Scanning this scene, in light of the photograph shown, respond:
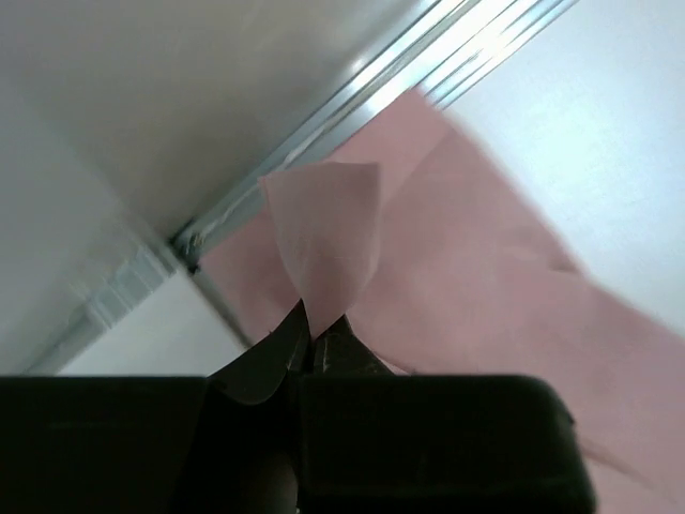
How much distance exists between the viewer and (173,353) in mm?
349

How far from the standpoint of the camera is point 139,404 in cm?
3.3

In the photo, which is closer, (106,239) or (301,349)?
(301,349)

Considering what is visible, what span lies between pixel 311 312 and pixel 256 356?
3.5 cm

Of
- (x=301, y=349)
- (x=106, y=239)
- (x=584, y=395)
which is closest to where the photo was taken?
(x=301, y=349)

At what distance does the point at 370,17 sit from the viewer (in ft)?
0.881

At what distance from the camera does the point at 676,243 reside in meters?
0.264

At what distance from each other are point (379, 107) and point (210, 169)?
0.446 feet

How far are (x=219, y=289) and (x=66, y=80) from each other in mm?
188

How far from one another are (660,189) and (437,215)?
137 millimetres

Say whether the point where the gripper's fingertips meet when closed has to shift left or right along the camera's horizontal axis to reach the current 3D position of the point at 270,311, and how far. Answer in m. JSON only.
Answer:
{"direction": "left", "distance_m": 0.043}

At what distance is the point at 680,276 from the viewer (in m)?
0.268

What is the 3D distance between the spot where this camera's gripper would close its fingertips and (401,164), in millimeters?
166

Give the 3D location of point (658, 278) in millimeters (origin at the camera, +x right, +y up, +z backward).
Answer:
(211, -12, -271)

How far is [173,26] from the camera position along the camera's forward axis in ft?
0.940

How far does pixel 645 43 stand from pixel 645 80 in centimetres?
2.1

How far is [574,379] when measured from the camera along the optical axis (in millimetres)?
288

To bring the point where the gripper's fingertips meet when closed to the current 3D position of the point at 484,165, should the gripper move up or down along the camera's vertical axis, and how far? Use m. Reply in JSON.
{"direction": "up", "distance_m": 0.080}

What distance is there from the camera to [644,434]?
28.3 cm

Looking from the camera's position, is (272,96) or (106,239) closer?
(272,96)

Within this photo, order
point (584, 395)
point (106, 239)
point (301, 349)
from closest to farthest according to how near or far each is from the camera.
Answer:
point (301, 349) → point (584, 395) → point (106, 239)

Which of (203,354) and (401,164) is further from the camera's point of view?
(203,354)

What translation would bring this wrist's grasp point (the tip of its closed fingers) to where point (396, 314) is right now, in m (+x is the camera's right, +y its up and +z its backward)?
(0.048, -0.020, -0.140)

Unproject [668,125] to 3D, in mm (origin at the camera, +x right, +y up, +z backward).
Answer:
(202, 82, -252)

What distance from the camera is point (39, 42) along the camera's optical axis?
29.2cm

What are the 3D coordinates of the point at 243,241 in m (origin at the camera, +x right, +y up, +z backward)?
(-0.070, 0.015, -0.324)

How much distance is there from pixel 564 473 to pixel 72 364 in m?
0.434
